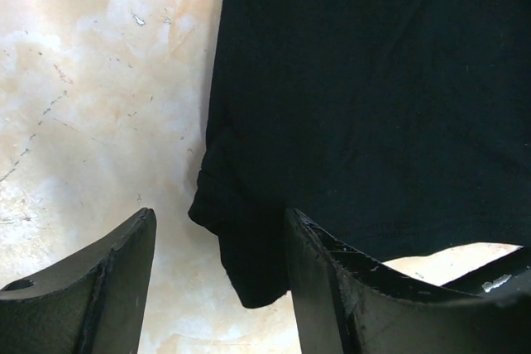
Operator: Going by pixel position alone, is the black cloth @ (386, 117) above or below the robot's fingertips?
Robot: Above
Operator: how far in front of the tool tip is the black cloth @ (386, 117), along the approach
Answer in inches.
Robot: Roughly 1.8 in
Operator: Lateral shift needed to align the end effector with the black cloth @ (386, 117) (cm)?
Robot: 7.9 cm right
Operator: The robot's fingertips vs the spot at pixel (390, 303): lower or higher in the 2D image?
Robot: Higher
